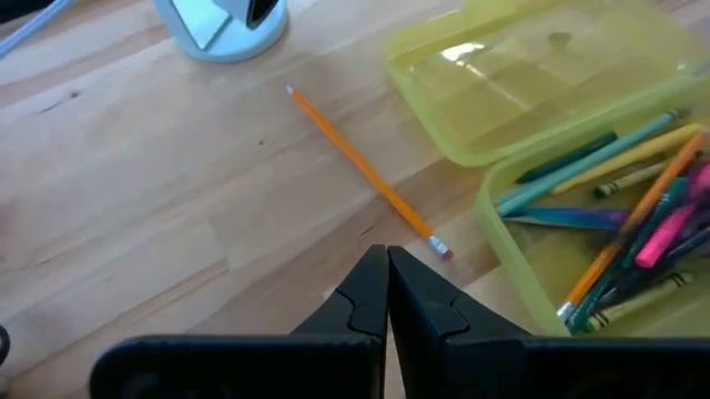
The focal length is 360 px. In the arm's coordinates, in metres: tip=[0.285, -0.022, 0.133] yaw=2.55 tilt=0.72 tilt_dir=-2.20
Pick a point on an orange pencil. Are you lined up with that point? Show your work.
Orange pencil: pixel (369, 174)
Going straight down, the gripper lands at: (367, 306)
Gap right in the image ≈ 0.003 m
Gap up in the image ≈ 0.094 m
Image right, in the arm's axes = (cos(yaw), sin(yaw)) = (cos(2.55), sin(2.55)) = (-0.830, 0.558)
Image up, in the arm's axes = (-sin(yaw), cos(yaw)) = (-0.558, -0.830)
Move = gap right · image right + gap up · image up = 0.003 · (-0.830, 0.558) + 0.094 · (-0.558, -0.830) = (-0.055, -0.076) m
New position = tip + move = (0.285, -0.022) + (-0.055, -0.076) = (0.230, -0.098) m
Distance to move = √((-0.055)² + (-0.076)²) = 0.094 m
Lined up (within 0.02 m)? 0.094 ≥ 0.02, so no
